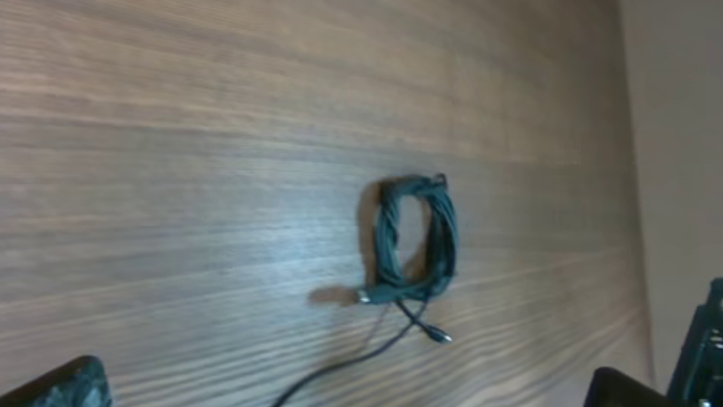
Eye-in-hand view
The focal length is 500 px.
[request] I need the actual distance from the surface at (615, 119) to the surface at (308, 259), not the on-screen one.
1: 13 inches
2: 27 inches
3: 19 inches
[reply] 2
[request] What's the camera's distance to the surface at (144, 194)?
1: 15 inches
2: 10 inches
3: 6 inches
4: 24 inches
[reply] 2
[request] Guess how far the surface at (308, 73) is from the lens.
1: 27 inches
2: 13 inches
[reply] 2
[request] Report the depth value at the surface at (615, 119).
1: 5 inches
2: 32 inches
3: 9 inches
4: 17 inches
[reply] 2
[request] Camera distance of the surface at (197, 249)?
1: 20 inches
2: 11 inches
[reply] 2
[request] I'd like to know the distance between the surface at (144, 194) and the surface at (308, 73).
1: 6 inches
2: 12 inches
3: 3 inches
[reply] 1
